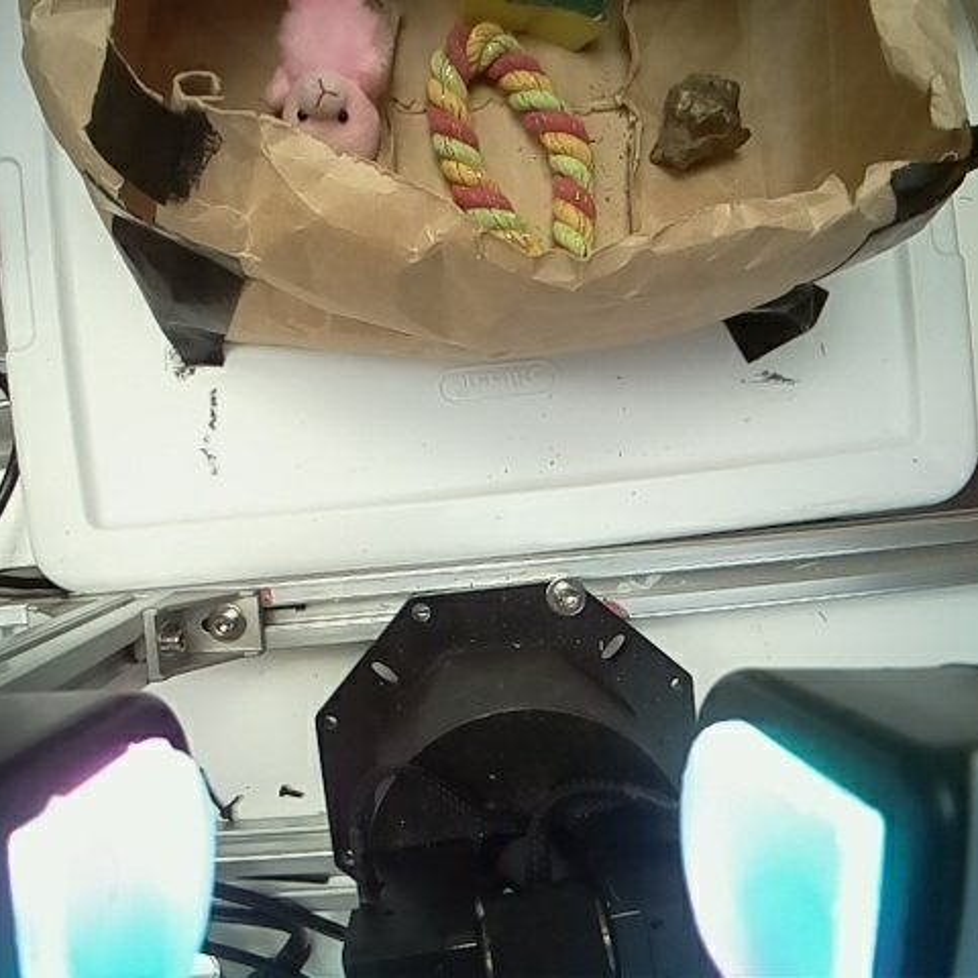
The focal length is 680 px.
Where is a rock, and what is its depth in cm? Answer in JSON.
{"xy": [699, 119], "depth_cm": 25.3}
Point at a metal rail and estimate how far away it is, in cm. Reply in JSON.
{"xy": [822, 559], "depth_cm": 28.8}
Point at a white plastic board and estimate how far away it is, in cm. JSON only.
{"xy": [514, 449], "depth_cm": 28.5}
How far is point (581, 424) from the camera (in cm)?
28.5
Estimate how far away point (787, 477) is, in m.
0.281
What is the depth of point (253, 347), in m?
0.290
